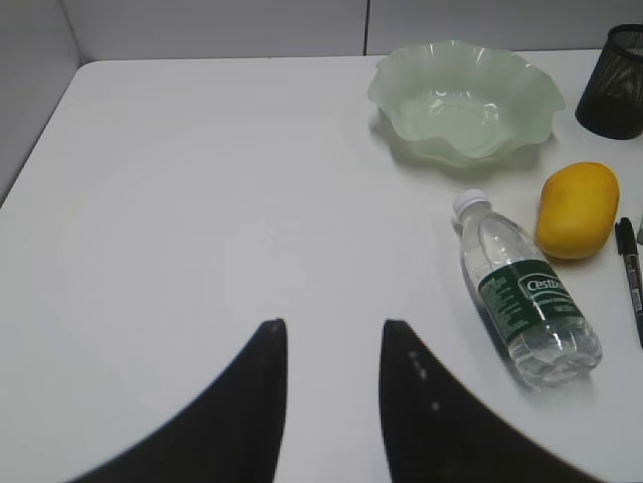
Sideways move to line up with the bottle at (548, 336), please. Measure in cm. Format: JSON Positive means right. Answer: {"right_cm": 15.4}
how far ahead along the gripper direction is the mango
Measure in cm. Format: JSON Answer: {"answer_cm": 31.7}
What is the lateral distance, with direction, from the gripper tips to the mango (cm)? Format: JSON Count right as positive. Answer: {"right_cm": 22.2}
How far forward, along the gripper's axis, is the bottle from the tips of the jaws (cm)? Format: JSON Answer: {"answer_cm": 19.5}
